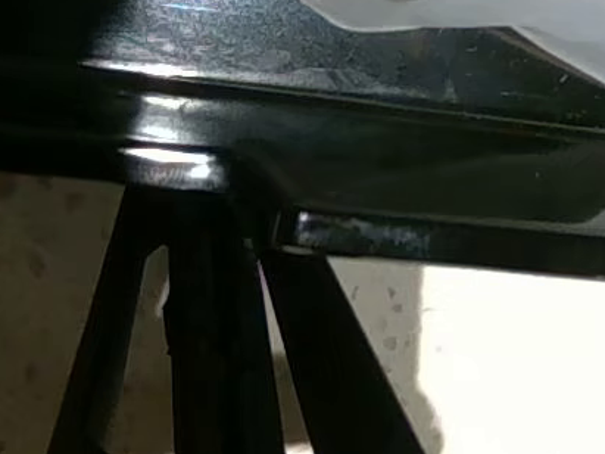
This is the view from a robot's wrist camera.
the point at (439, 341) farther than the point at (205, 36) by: 35 mm.
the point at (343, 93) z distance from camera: 140 mm.
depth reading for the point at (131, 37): 127 mm.
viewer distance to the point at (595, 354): 172 mm.
